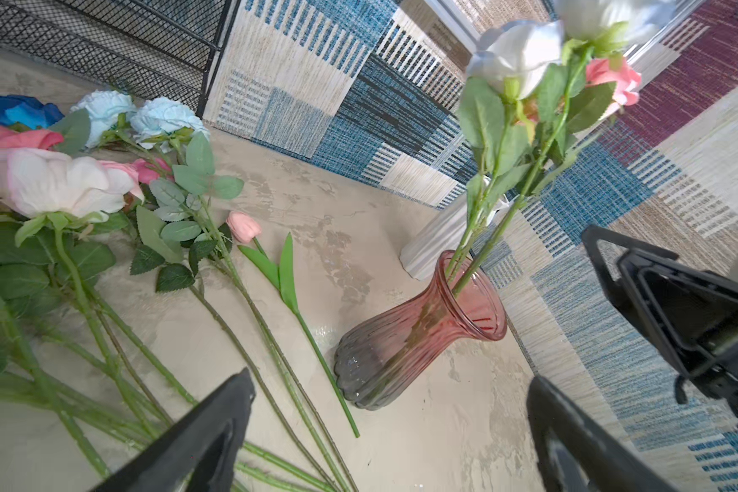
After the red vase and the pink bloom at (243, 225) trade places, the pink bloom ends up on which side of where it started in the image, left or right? Right.
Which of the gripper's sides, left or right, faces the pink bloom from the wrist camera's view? Left.
